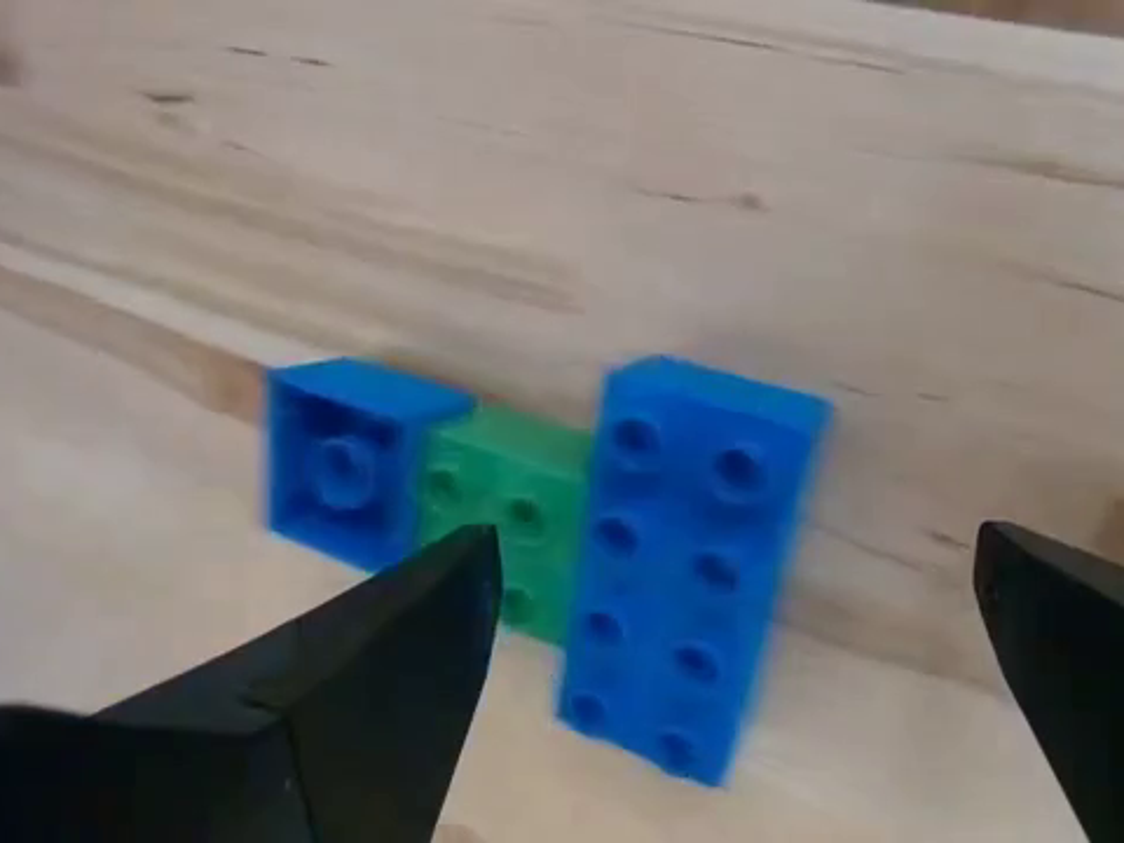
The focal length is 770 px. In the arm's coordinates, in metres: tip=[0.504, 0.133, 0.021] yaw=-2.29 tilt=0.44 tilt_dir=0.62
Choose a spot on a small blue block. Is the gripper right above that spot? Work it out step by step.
Small blue block: at (710, 434)
Going straight down, the gripper lands at: (751, 549)
Gap right in the image ≈ -0.007 m
Gap up in the image ≈ 0.017 m
Image right, in the arm's axes = (cos(yaw), sin(yaw)) = (cos(-2.29), sin(-2.29)) = (-0.659, -0.752)
Image up, in the arm's axes = (-sin(yaw), cos(yaw)) = (0.752, -0.659)
Move = gap right · image right + gap up · image up = -0.007 · (-0.659, -0.752) + 0.017 · (0.752, -0.659) = (0.017, -0.006) m
Goal = tip + move = (0.504, 0.133) + (0.017, -0.006) = (0.521, 0.127) m
Length of the move = √(0.017² + (-0.006)²) = 0.018 m
Lined up (within 0.02 m)? 0.018 < 0.02, so yes
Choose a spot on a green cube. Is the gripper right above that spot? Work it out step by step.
Green cube: at (506, 460)
Going straight down, the gripper lands at: (751, 549)
Gap right in the image ≈ -0.043 m
Gap up in the image ≈ 0.008 m
Image right, in the arm's axes = (cos(yaw), sin(yaw)) = (cos(-2.29), sin(-2.29)) = (-0.659, -0.752)
Image up, in the arm's axes = (-sin(yaw), cos(yaw)) = (0.752, -0.659)
Move = gap right · image right + gap up · image up = -0.043 · (-0.659, -0.752) + 0.008 · (0.752, -0.659) = (0.034, 0.027) m
Goal = tip + move = (0.504, 0.133) + (0.034, 0.027) = (0.538, 0.160) m
Length of the move = √(0.034² + 0.027²) = 0.043 m
Lined up (within 0.02 m)? 0.043 ≥ 0.02, so no
